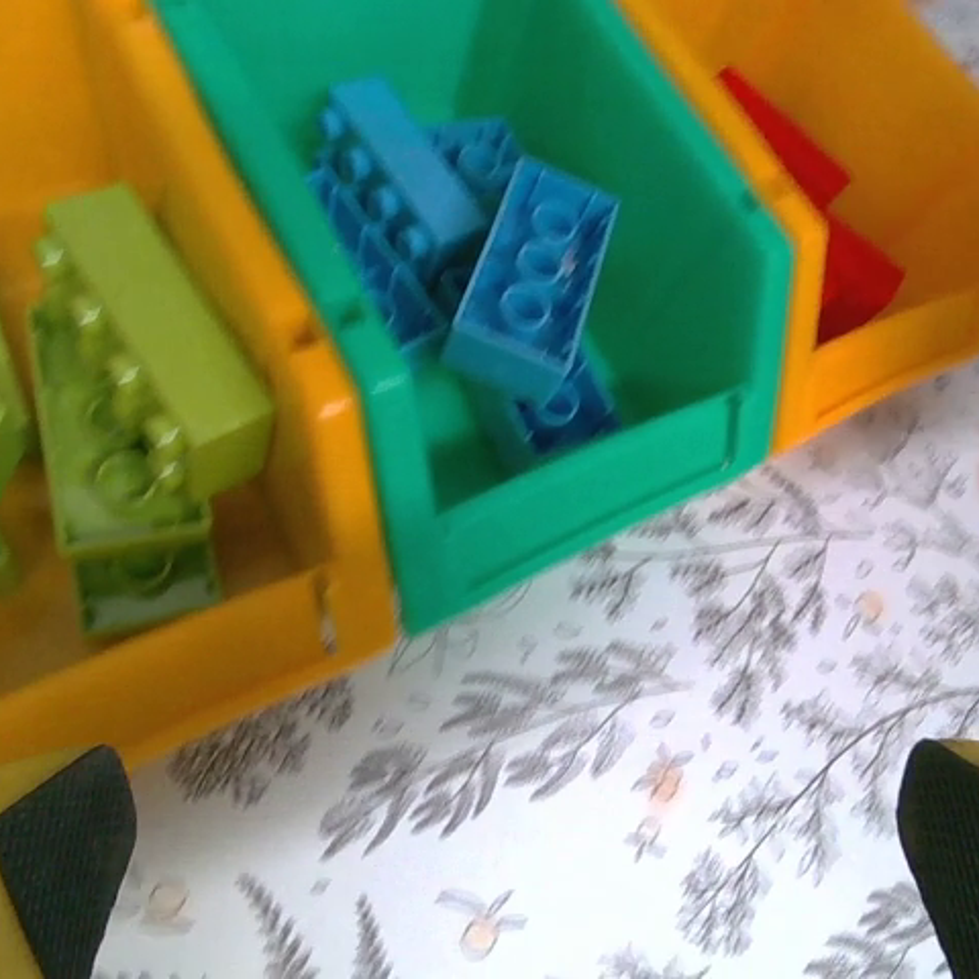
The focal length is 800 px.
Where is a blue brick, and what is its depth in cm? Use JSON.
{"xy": [521, 317], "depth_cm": 20.7}
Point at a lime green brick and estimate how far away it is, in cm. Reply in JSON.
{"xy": [190, 392], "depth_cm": 16.0}
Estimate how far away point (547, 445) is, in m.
0.229
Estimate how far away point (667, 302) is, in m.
0.231
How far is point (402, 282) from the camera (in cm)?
22.6
